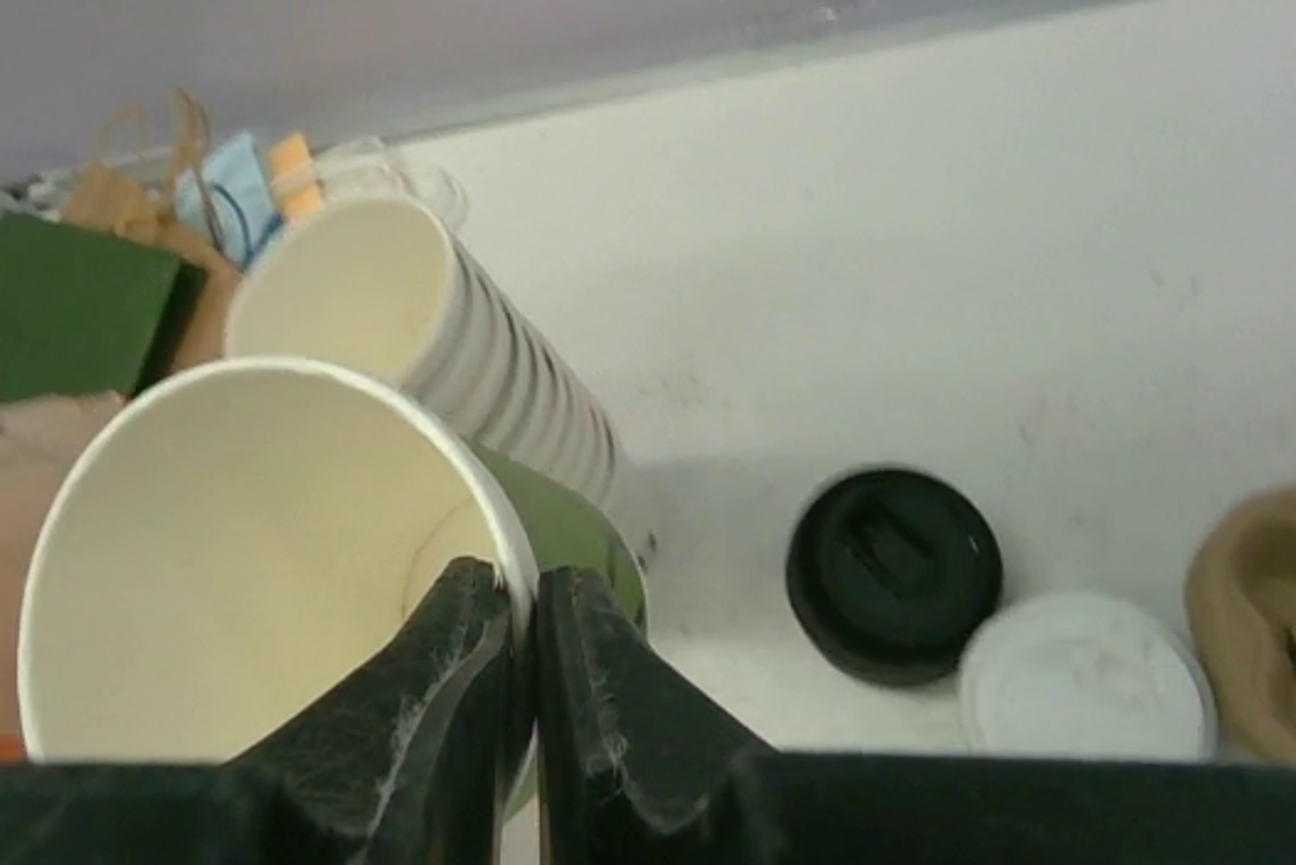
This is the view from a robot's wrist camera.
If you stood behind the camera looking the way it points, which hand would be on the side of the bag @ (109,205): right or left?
left
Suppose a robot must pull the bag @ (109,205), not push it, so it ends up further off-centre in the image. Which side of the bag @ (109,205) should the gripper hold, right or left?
left
